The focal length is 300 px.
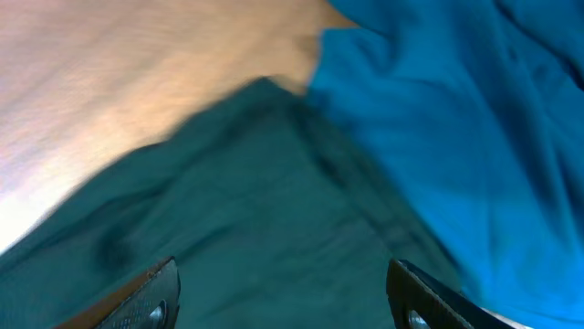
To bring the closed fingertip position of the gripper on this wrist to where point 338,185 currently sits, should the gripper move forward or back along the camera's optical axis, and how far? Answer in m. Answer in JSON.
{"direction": "forward", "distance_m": 0.151}

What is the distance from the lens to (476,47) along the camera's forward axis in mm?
252

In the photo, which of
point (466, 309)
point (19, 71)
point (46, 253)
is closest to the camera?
point (466, 309)

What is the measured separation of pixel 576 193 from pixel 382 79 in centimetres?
19.2

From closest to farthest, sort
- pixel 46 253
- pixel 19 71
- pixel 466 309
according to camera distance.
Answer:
pixel 466 309
pixel 46 253
pixel 19 71

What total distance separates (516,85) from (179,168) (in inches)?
11.63

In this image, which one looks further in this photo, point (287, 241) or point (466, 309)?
point (287, 241)

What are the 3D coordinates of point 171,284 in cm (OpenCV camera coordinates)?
(-3.5, 3.6, 8.7)

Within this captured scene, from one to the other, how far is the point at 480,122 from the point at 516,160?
0.146ft

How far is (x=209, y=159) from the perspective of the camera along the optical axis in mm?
249

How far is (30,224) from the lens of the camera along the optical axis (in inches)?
9.72

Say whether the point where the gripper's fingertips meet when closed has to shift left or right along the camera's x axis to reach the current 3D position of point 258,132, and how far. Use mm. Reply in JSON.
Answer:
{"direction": "left", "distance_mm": 26}

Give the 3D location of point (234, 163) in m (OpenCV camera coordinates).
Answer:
(-0.046, 0.000, 0.248)

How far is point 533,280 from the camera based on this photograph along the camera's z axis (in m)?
0.24

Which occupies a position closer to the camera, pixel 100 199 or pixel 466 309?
pixel 466 309

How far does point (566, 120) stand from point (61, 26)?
45.2 cm

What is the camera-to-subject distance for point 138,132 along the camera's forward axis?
10.08 inches

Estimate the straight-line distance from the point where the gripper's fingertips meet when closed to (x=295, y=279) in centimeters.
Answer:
15.8

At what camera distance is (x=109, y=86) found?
0.26 m

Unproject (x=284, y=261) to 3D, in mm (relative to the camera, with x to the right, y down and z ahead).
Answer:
(-4, 80, 242)

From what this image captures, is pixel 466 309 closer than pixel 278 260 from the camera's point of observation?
Yes

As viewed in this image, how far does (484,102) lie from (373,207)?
0.13 meters

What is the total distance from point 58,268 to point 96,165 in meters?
0.09

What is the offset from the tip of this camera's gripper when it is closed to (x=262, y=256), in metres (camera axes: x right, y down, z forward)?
(-0.022, 0.041, 0.148)

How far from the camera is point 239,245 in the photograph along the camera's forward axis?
243 millimetres

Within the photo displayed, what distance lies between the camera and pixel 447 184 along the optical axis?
246mm

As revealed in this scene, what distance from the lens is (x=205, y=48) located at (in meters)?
0.26
